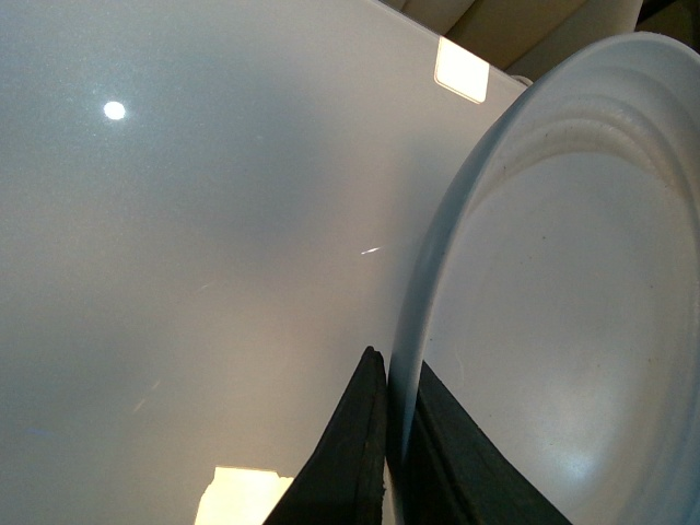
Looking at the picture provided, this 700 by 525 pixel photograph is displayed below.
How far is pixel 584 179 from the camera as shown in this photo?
0.481 ft

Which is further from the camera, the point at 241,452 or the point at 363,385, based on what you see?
the point at 241,452

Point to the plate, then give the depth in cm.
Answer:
(569, 327), 14.4 cm

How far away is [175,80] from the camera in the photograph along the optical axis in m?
0.42

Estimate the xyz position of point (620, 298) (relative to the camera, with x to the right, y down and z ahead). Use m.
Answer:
(0.100, 0.011, 0.159)

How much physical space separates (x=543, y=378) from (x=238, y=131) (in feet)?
1.27

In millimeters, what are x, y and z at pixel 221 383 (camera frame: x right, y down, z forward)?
(-115, 105, 396)

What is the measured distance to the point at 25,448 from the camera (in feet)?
1.07

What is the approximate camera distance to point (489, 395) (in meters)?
0.13

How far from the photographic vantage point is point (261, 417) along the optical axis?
1.334ft

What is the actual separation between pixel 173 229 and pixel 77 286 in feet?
0.30

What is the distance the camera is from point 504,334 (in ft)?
0.42

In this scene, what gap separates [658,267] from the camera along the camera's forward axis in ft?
0.56

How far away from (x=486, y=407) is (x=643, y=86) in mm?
114

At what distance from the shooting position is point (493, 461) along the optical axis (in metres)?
0.07

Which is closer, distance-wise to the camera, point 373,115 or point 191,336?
point 191,336

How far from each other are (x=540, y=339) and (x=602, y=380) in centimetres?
4.0

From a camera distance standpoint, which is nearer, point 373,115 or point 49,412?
point 49,412
